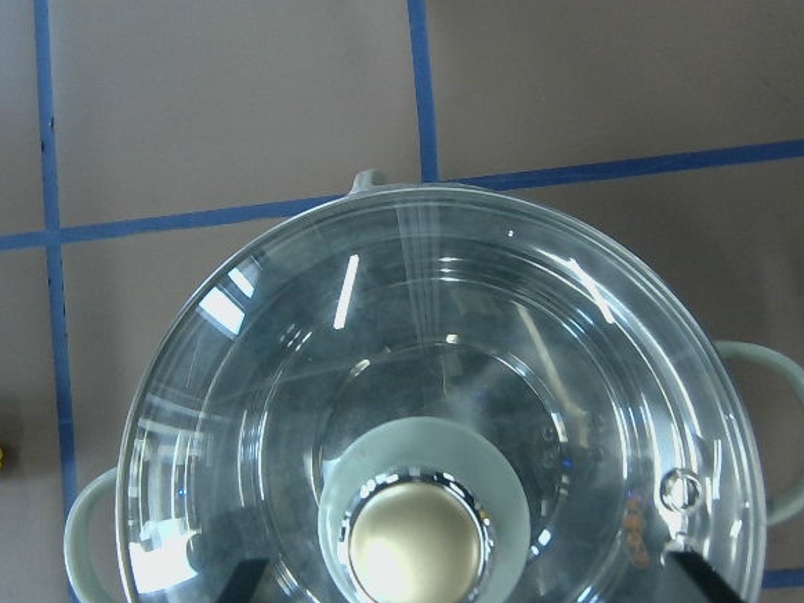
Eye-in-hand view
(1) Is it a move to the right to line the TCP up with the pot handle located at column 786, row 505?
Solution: Yes.
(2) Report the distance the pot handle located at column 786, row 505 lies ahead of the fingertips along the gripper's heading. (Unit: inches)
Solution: 3.2 inches.
